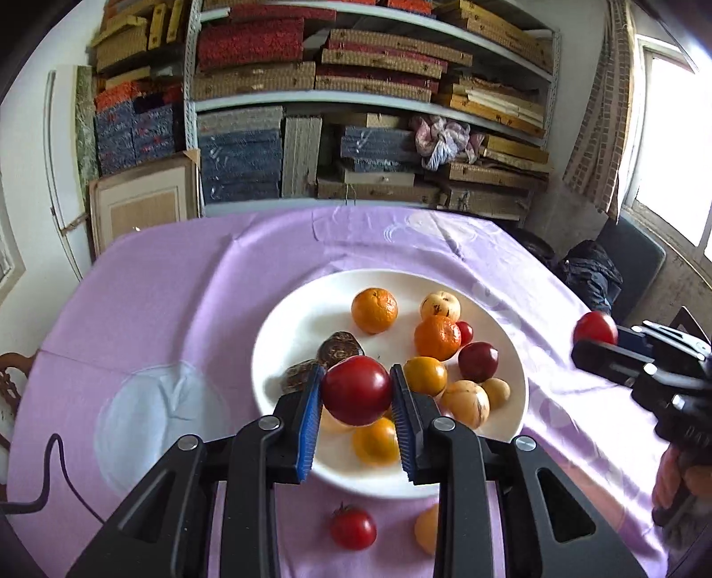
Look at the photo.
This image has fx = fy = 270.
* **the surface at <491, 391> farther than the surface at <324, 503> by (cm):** 5.2
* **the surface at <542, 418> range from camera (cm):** 22.3
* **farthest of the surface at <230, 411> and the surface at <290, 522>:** surface at <230, 411>
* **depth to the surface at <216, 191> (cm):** 110.1
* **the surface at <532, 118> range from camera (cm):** 103.0
